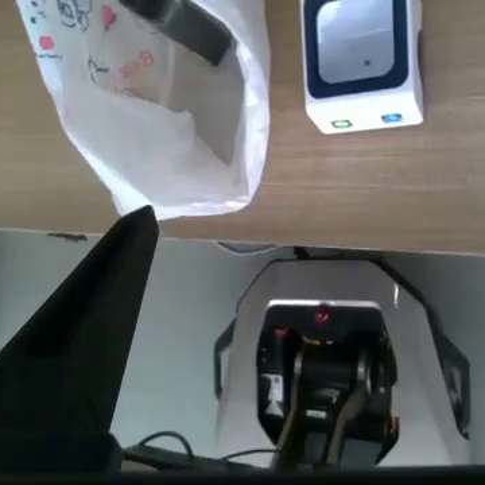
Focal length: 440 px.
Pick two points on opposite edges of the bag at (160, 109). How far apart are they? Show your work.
Actual size ≈ 17.3 cm
Endpoints: (57, 109), (268, 109)
Size in the image = 268 - 57 = 211 px
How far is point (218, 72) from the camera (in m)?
0.487
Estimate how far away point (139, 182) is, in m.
0.382
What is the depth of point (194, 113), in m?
0.497
